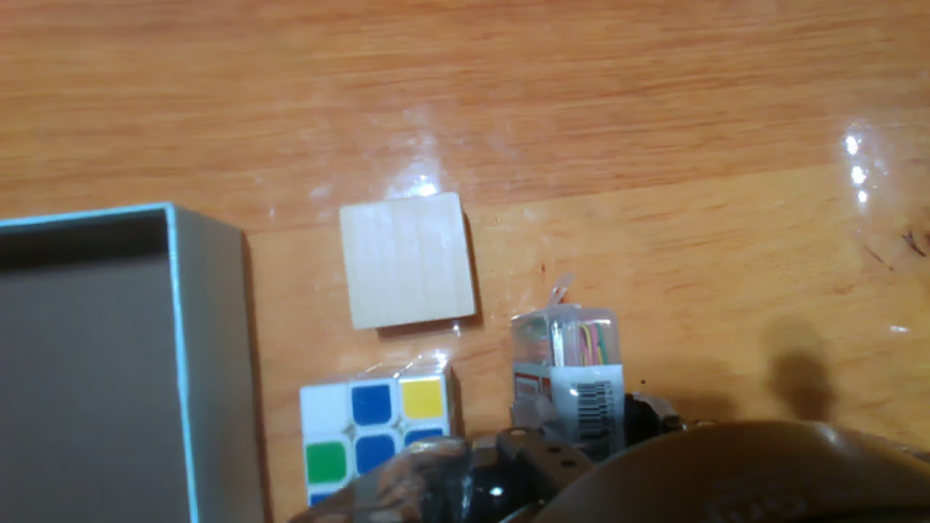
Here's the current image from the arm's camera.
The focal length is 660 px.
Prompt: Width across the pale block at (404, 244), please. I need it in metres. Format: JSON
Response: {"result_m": 0.048}

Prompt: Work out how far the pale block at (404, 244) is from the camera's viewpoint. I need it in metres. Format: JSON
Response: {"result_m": 0.259}

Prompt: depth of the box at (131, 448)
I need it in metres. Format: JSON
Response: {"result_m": 0.298}

